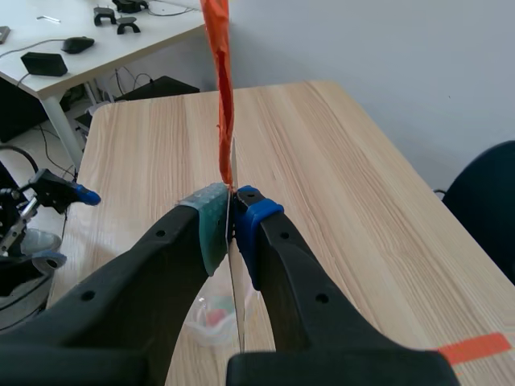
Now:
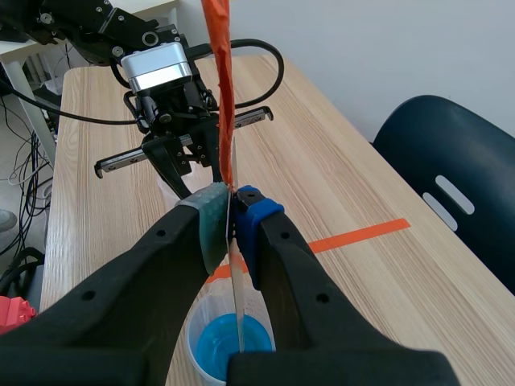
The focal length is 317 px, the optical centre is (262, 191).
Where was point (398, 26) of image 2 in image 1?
[481, 41]
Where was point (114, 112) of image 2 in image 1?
[138, 158]
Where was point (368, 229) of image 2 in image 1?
[445, 347]
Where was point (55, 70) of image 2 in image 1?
[106, 88]
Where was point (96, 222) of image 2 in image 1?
hidden
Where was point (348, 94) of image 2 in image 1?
[411, 120]
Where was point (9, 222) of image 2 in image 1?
[53, 245]
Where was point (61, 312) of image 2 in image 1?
on the gripper
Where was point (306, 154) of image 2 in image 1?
[359, 220]
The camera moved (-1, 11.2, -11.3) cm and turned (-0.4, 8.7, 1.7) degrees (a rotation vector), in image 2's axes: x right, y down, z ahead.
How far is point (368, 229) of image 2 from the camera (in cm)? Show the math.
In image 1: (445, 347)
Lens distortion: small
With the camera's turn undone = (445, 347) rotated by (0.4, -8.7, -1.7) degrees = (389, 329)
Parallax in y = 329 - 229 = 100 px
Pixels from centre = 329 - 191 = 138 px
Depth = (focal length · move down - pixels from centre · move ahead) / parallax = (317 · 11.2 - 138 · (-11.3)) / 100 = (3550.4 - (-1559.4)) / 100 = 5109.8 / 100 = 51.1 cm
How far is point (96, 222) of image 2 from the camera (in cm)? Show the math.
In image 1: hidden, so can't triangulate
Estimated depth ≈ 47.3 cm
